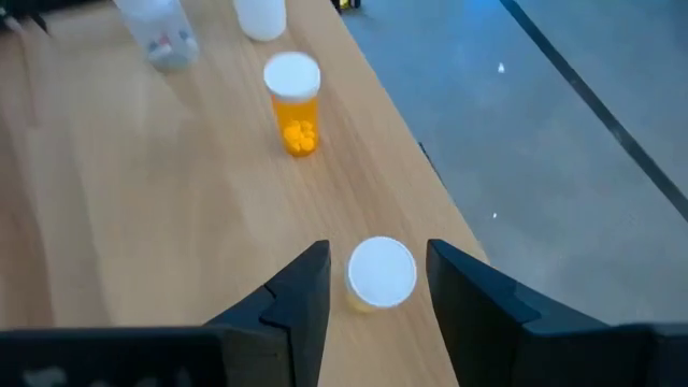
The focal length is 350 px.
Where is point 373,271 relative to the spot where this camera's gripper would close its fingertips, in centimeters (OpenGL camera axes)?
(-0.2, -1.0, -2.1)

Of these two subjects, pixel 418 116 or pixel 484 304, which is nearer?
pixel 484 304

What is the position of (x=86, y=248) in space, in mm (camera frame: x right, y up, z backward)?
(-252, -52, -327)

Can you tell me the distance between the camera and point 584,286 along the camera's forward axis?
3.951 ft

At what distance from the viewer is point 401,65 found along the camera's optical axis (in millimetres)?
1512

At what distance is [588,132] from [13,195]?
1760mm

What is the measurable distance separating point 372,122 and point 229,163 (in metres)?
0.094

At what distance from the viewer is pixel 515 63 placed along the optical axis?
1.566 meters

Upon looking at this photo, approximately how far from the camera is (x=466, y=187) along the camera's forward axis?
1.310 meters

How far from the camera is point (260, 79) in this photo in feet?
0.769

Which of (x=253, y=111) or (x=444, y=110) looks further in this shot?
(x=444, y=110)

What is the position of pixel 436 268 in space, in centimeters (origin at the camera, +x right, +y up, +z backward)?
(2.3, -2.0, -9.4)

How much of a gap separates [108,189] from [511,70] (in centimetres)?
169.5

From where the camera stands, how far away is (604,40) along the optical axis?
1.663m

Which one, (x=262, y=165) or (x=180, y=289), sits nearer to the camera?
(x=180, y=289)

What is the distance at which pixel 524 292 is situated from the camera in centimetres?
7.0

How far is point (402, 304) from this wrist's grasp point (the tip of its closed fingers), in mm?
88

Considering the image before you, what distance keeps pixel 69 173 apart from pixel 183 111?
9.07 inches

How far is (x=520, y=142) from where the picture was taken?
1.409 meters

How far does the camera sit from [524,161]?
1374 mm

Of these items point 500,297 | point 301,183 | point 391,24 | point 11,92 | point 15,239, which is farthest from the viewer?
point 391,24

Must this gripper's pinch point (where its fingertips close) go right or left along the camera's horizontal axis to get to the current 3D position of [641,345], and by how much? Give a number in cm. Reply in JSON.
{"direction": "right", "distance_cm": 2.0}

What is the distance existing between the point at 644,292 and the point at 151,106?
1.590 m

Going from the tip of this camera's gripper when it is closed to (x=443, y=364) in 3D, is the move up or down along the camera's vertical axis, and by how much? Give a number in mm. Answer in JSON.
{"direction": "down", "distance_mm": 68}

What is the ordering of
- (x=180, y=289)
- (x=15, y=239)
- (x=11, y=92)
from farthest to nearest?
(x=11, y=92) > (x=15, y=239) > (x=180, y=289)

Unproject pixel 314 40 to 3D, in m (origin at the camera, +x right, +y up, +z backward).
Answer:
(-0.026, 0.112, -0.251)
